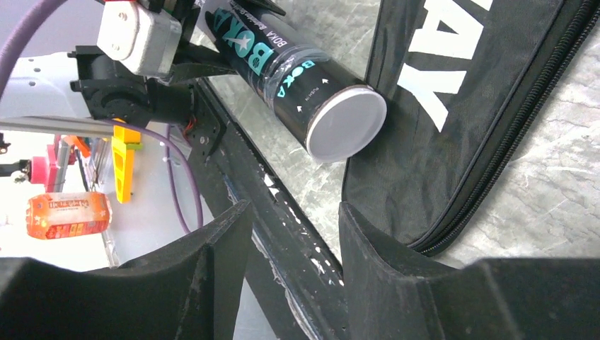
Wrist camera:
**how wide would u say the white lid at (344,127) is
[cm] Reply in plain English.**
To fit around the white lid at (344,127), the fingers should spread 6.4 centimeters.

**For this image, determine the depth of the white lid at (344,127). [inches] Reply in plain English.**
In this image, the depth of the white lid at (344,127) is roughly 8.7 inches.

